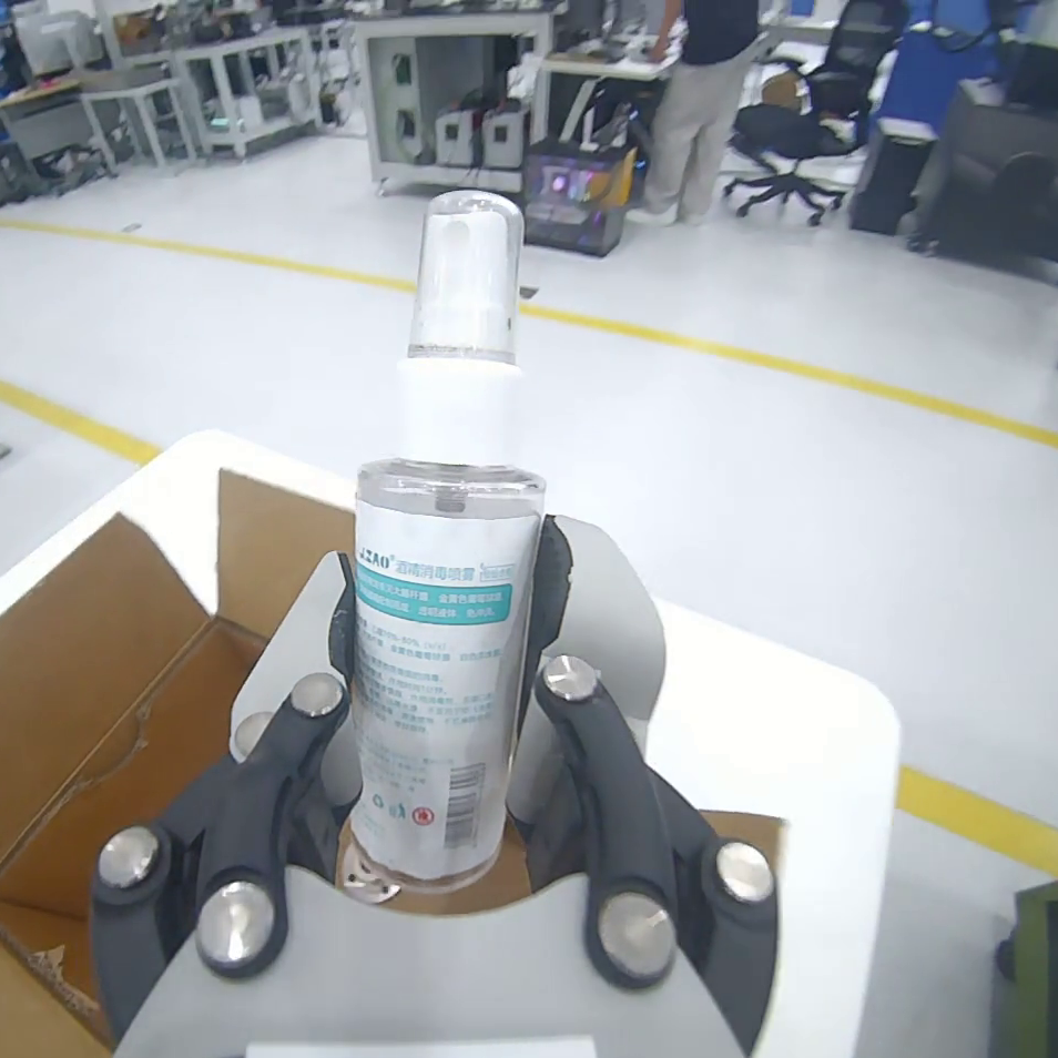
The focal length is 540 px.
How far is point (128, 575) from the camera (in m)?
0.350
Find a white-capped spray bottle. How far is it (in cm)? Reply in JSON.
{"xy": [446, 518], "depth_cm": 10.2}
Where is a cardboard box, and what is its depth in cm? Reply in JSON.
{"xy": [65, 725], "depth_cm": 33.2}
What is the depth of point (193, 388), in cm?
204.4
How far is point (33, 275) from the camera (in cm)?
293.6
